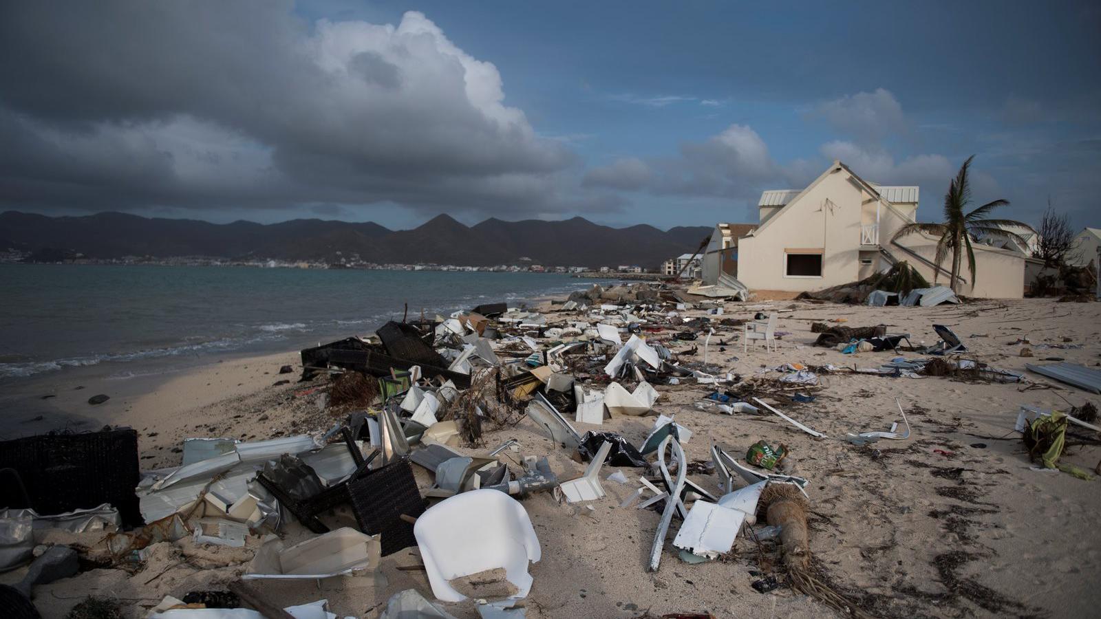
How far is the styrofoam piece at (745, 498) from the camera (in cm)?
358.4
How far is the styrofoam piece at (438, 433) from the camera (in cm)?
531.2
